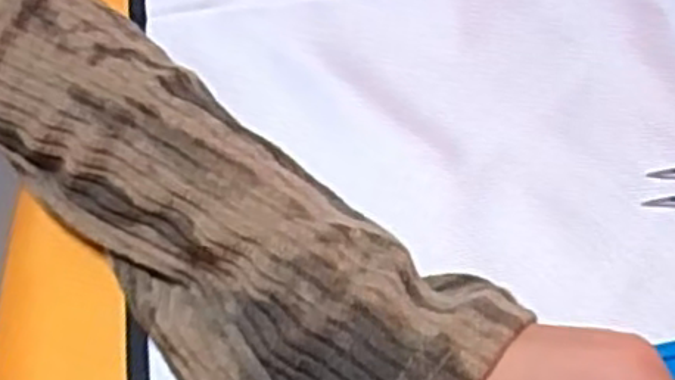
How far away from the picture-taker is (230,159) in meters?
0.32

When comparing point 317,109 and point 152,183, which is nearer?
point 152,183

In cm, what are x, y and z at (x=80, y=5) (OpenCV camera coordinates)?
(-9.7, -7.1, 36.2)

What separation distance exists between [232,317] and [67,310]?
80mm

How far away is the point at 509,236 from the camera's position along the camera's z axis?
35.0 cm

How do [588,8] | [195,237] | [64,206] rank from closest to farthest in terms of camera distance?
[195,237] → [64,206] → [588,8]

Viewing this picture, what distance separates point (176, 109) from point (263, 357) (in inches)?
3.58

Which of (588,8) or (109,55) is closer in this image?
(109,55)

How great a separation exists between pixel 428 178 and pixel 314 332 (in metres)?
0.10

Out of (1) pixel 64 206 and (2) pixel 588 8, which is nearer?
(1) pixel 64 206

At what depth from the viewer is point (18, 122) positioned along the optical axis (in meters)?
0.36

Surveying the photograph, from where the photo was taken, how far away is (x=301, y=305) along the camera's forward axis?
0.29 metres

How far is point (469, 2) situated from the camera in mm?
421

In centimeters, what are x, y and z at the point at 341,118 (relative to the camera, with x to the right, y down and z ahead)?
(0.2, -3.0, 38.8)

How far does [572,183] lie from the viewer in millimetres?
360

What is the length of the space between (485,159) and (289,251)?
111 millimetres

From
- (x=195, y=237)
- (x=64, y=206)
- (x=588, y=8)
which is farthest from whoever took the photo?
(x=588, y=8)

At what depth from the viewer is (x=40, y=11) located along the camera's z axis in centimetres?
35.7

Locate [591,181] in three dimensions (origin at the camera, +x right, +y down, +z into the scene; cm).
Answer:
(10.0, -0.3, 36.0)

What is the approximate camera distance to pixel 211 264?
325mm

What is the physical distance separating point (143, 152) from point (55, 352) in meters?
0.08

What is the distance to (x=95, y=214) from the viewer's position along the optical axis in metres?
0.35

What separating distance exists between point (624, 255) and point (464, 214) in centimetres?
6.1
